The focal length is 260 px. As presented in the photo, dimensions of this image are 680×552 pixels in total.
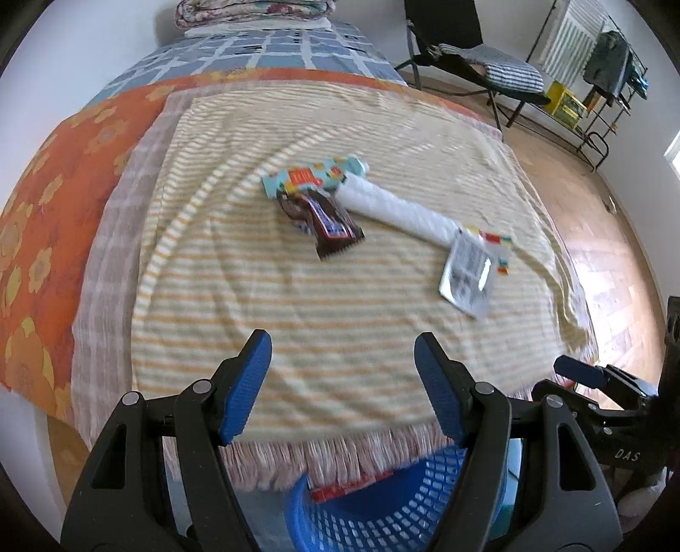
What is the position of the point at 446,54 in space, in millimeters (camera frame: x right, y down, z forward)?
(379, -770, 653)

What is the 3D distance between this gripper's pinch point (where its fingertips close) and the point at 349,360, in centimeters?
6.1

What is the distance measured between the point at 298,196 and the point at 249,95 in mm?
248

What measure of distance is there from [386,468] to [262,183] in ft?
0.884

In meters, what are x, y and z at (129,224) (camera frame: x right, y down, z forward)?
(-0.212, -0.044, 0.197)

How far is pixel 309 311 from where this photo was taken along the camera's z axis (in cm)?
19.2

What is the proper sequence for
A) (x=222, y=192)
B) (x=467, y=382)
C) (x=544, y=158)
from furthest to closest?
(x=544, y=158), (x=222, y=192), (x=467, y=382)

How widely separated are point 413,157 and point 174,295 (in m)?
0.308

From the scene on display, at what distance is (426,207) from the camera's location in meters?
0.269

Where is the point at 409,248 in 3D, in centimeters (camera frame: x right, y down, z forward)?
(6.3, -1.8, 23.6)

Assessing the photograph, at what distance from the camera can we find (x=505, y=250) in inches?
9.84

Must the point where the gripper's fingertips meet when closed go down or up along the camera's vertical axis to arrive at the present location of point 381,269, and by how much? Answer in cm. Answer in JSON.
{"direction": "up", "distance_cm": 3.3}

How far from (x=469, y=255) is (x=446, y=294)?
0.052 metres

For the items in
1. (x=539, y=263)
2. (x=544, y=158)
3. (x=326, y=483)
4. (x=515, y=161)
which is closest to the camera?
(x=326, y=483)

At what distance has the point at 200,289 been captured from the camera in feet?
0.595

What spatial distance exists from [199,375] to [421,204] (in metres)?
0.263

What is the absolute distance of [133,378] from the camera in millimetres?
138

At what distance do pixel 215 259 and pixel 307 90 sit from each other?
313 mm

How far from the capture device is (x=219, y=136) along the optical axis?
264 millimetres

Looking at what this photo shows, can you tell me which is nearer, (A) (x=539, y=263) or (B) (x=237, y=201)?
(B) (x=237, y=201)

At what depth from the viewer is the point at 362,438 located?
6.23 inches

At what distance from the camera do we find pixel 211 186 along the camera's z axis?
225 millimetres

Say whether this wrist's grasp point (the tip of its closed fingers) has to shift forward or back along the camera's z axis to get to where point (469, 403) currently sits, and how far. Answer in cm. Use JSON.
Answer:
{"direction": "back", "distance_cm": 6.4}

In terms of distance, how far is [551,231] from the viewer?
32.4 cm

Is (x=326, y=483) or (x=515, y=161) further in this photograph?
(x=515, y=161)

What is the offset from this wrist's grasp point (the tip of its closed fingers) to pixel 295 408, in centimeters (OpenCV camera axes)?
(-3.1, 6.1, 2.8)

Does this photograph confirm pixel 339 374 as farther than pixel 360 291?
No
